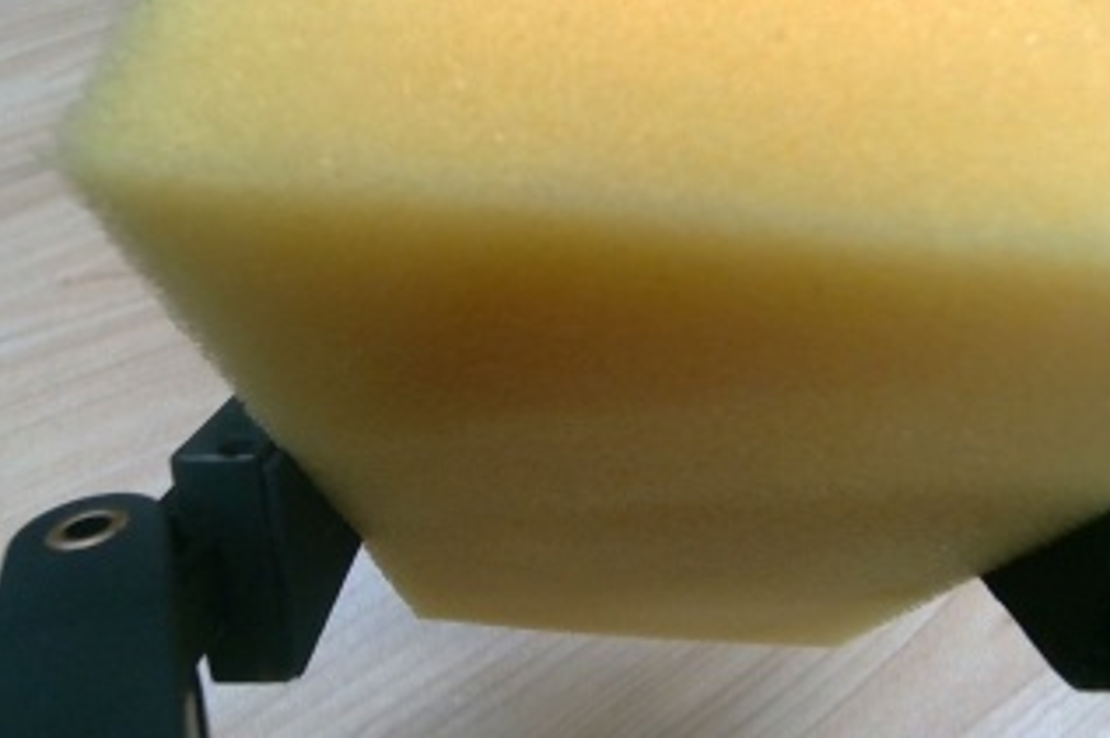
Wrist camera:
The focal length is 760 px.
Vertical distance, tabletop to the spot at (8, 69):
0 mm
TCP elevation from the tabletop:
94 mm
